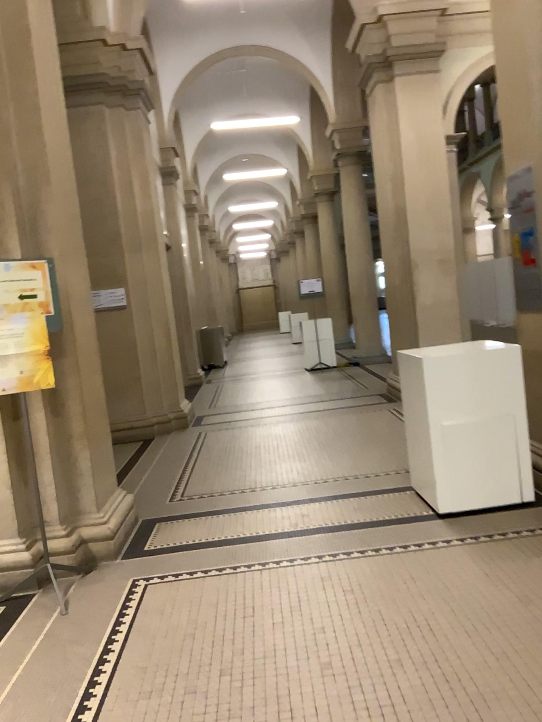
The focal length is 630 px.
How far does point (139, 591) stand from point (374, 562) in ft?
4.06

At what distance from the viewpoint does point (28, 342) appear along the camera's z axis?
11.0 feet

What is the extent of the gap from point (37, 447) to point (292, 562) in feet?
5.27

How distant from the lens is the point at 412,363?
12.7 ft

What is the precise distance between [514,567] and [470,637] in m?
0.69

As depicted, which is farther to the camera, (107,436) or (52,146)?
(107,436)

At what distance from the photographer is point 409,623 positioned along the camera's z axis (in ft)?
8.76

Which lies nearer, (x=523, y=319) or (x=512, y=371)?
(x=512, y=371)

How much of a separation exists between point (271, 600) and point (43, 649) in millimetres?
1047

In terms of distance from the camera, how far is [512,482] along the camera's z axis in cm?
386

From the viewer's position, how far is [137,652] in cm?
269

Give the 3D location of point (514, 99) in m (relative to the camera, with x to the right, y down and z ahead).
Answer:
(1.52, -1.63, 3.90)

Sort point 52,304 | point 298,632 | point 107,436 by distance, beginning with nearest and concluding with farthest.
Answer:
point 298,632 < point 52,304 < point 107,436

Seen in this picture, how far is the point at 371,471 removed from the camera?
489 cm

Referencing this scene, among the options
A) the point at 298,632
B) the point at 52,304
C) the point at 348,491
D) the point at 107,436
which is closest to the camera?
the point at 298,632

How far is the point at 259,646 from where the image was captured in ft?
8.57

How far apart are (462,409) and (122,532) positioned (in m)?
2.23

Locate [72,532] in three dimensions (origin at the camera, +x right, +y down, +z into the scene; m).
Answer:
(-1.16, 1.01, 3.70)

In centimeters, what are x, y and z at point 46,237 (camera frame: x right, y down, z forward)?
(-133, -73, 372)

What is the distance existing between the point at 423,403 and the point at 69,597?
2.28 meters

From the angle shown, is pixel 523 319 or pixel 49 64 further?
pixel 523 319

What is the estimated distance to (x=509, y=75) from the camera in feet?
12.9

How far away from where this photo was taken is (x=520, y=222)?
3.99m
